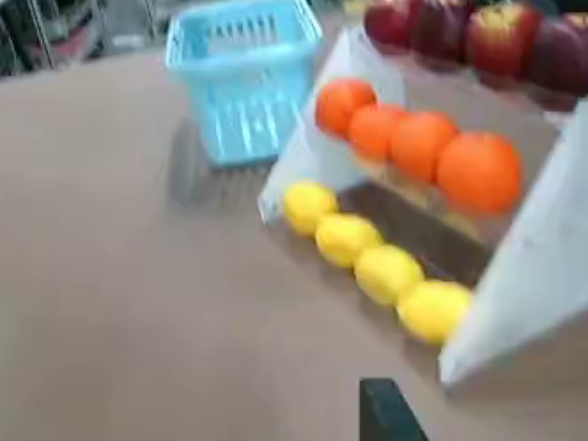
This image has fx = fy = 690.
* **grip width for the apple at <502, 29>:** 6.2 centimeters
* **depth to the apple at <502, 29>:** 62.2 centimeters
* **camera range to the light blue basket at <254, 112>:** 100.7 centimeters
